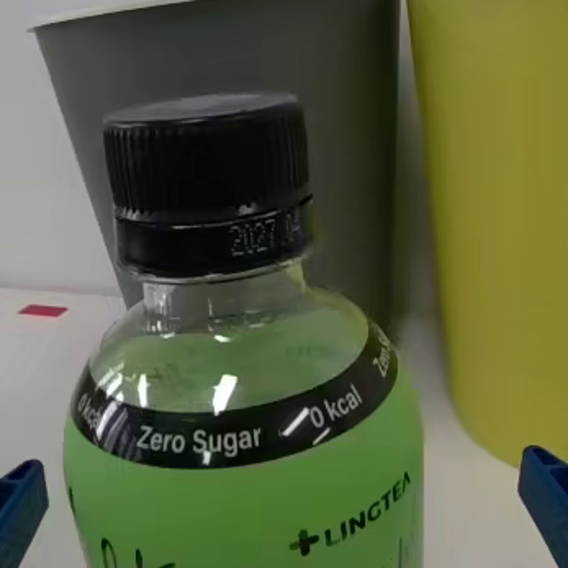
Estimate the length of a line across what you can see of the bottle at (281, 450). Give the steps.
Real size ~ 5.7 cm
Edges: (66, 450), (421, 450)
Apparent size = 421 - 66 = 355 px
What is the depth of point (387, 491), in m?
0.095
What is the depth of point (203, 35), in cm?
26.1
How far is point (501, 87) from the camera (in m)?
0.240
